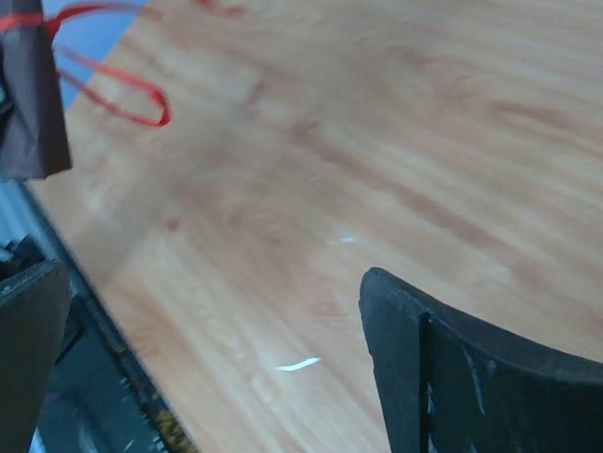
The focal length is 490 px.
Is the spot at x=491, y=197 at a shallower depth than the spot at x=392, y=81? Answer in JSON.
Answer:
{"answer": true}
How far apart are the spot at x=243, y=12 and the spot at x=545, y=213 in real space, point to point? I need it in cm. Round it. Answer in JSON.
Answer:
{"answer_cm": 41}
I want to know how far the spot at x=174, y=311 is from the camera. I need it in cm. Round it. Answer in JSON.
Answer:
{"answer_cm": 46}
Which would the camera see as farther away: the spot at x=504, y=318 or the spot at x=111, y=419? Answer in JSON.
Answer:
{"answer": "spot at x=111, y=419"}
